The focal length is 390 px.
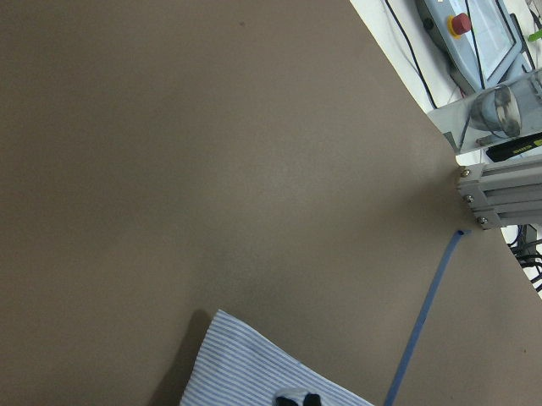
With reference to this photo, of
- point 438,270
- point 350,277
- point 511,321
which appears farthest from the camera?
point 511,321

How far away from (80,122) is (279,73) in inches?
5.68

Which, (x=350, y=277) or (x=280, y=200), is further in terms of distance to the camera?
(x=350, y=277)

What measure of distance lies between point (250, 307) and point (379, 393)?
0.140 meters

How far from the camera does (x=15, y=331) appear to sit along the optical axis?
0.177m

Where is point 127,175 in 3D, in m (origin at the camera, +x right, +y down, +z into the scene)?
(-0.078, -0.016, 0.215)

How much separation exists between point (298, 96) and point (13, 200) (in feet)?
0.645

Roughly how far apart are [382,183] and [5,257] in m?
0.274

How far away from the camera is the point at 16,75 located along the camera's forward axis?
0.190 meters

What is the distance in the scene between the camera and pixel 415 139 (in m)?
0.376

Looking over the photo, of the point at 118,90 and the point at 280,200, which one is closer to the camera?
the point at 118,90

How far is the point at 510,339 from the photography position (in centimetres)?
43.7

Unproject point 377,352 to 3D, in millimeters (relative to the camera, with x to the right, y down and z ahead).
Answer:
(83, 116, 311)

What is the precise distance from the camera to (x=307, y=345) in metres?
0.272

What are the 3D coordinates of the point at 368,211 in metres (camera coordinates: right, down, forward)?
(0.080, 0.005, 0.326)

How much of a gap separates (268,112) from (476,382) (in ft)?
1.098

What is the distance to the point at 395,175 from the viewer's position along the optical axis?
0.353 metres

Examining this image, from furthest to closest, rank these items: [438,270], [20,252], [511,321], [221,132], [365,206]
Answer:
[511,321]
[438,270]
[365,206]
[221,132]
[20,252]

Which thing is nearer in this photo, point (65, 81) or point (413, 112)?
point (65, 81)

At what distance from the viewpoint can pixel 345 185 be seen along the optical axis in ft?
1.026

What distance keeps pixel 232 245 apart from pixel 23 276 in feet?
0.367

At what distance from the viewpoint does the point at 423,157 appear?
1.245 ft

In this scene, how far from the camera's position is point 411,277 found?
0.347 m
